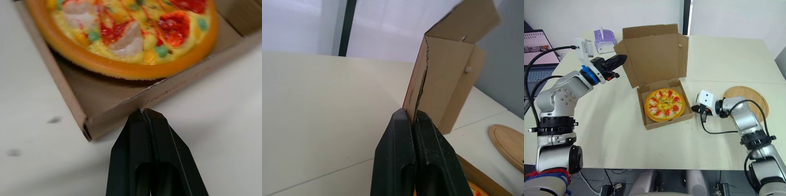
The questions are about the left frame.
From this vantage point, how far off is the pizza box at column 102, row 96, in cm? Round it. 12 centimetres, roughly.
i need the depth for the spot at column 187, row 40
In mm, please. About 134 millimetres from the camera.
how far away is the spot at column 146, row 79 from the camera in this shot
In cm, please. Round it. Approximately 13 centimetres.
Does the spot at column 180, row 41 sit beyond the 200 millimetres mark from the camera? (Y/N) N
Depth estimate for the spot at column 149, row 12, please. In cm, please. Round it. Roughly 14 centimetres from the viewpoint.
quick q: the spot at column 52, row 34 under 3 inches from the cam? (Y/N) N
